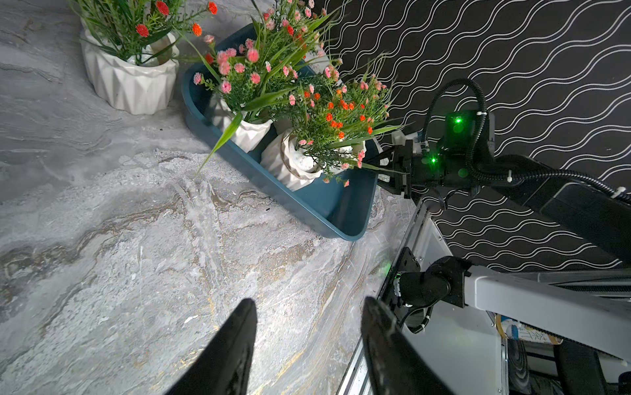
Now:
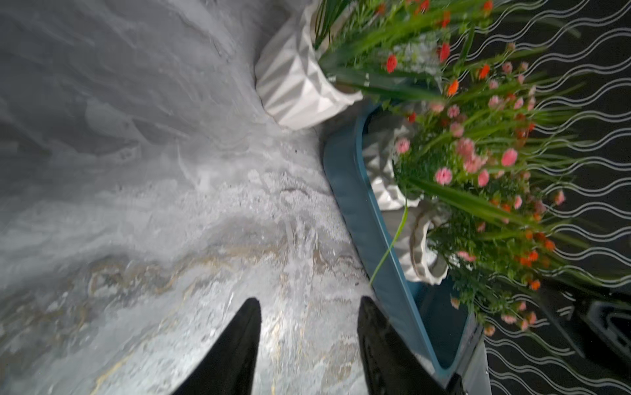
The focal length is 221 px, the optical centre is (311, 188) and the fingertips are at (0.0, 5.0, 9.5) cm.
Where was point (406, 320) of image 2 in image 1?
[312, 219]
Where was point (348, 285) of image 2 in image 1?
[259, 212]
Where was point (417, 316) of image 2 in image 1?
[314, 213]
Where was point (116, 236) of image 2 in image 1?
[13, 235]
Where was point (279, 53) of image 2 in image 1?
[86, 59]
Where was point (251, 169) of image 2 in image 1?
[121, 156]
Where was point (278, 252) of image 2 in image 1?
[174, 207]
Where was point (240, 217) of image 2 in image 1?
[124, 193]
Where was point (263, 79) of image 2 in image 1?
[95, 84]
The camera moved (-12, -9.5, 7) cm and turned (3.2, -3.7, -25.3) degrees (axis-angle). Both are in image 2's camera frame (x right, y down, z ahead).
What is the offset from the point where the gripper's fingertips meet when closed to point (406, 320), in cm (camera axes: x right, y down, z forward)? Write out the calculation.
Same point in image 1: (312, 219)
Lens distortion: small
Corrected for the turn = (312, 219) rotated by (-3.2, 3.7, 25.3) degrees = (310, 232)
Disparity in x = 310 - 406 = -96 px
Pixels from centre = 310 - 311 = -1 px
Depth = (focal length * move right - pixels from centre * move ahead) / disparity = (221 * (-12) - (-1) * 7) / (-96) = (-2652 - (-7)) / (-96) = -2645 / (-96) = 27.6 cm
Right of the camera ≈ 11.9 cm
Down from the camera ≈ 15.5 cm
From the fingertips = (right, down, depth) - fingertips = (11.9, 15.5, 27.6) - (0.0, 5.0, 9.5) = (11.9, 10.5, 18.1) cm
Between the fingers? no
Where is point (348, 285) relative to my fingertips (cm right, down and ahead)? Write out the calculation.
Same point in image 1: (259, 212)
Lens distortion: small
Corrected for the turn = (259, 212) rotated by (-3.2, 3.7, 25.3) degrees = (265, 202)
Disparity in x = 265 - 348 = -83 px
Pixels from centre = 265 - 311 = -46 px
Depth = (focal length * move right - pixels from centre * move ahead) / disparity = (221 * (-12) - (-46) * 7) / (-83) = (-2652 - (-322)) / (-83) = -2330 / (-83) = 28.1 cm
Right of the camera ≈ 4.8 cm
Down from the camera ≈ 11.6 cm
From the fingertips = (right, down, depth) - fingertips = (4.8, 11.6, 28.1) - (0.0, 5.0, 9.5) = (4.8, 6.6, 18.6) cm
Between the fingers? no
